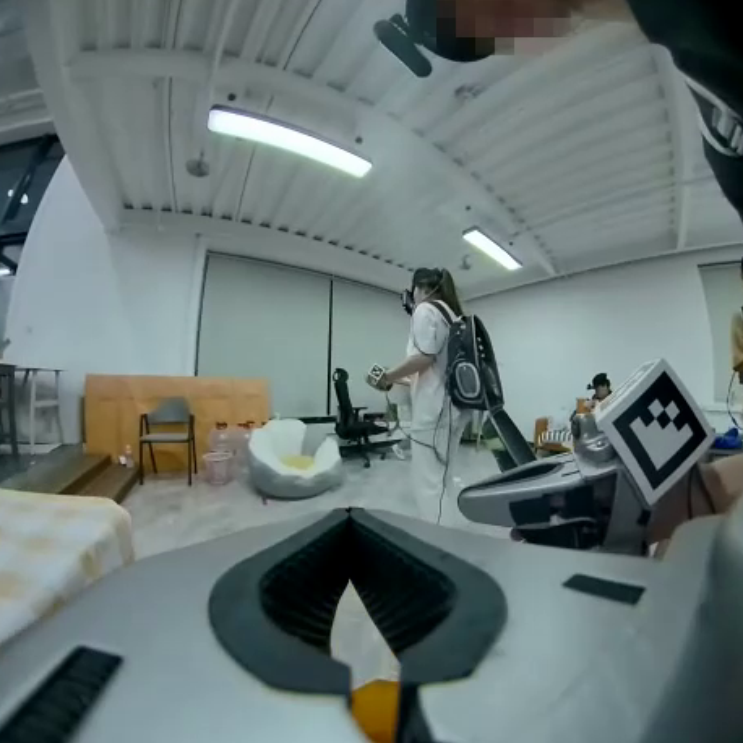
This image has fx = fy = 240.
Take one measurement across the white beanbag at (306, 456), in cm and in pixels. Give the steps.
Physical span ≈ 78.7 cm
Opposite edges: (248, 463), (339, 453)
Span in pixels = sqrt((339 - 248)^2 + (463 - 453)^2) = 92 px
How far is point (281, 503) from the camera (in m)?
1.744
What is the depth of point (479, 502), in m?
0.161
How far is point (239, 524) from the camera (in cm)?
138.9
